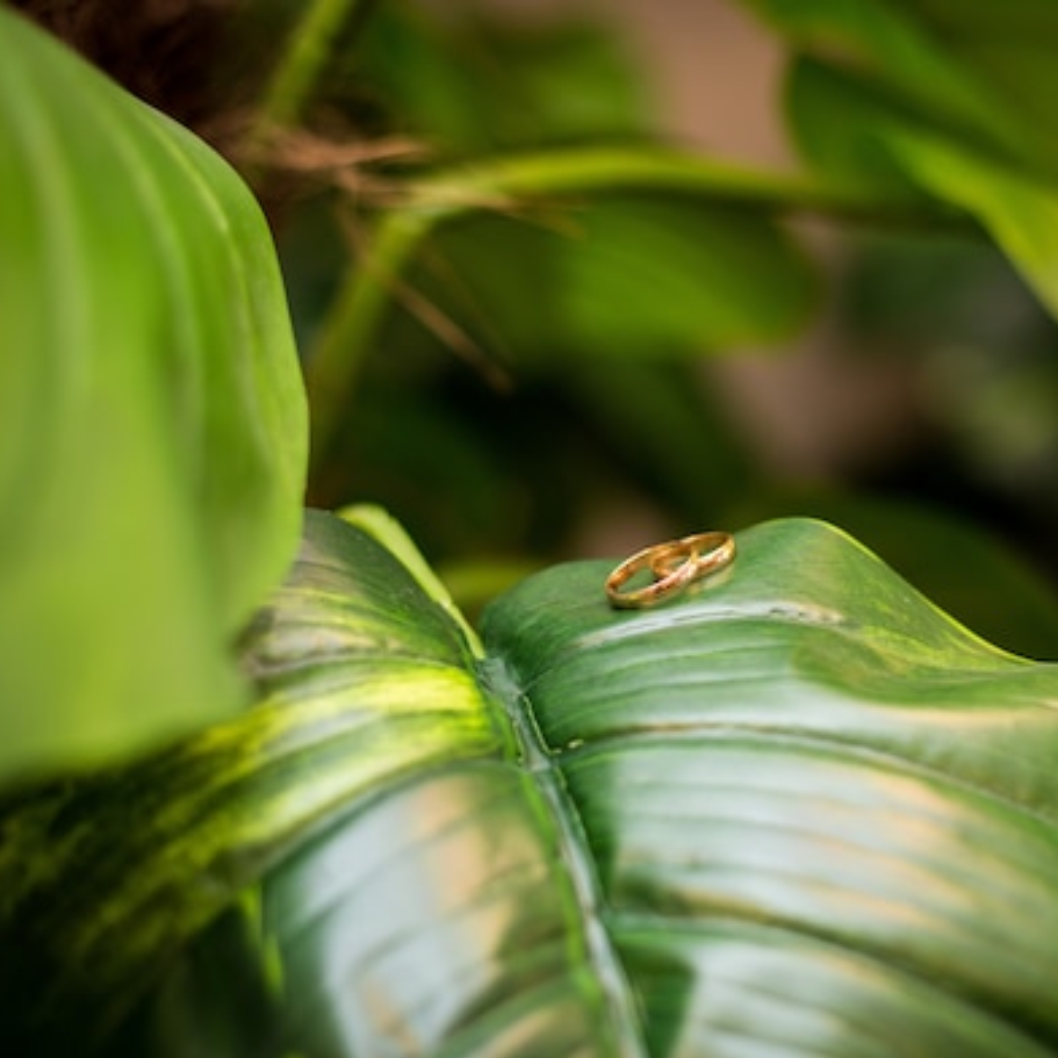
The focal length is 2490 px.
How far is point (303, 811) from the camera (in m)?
0.45
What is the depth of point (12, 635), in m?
0.39
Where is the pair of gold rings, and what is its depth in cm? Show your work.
Pixel: (667, 568)
Edges: (605, 595), (732, 541)
Apparent span = √((732 − 605)² + (595 − 541)²) = 138 px
True span ≈ 2.8 cm
Depth = focal length × true span / apparent span = 2490 × 2.8 / 138 = 50.5 cm
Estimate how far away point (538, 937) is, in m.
0.44
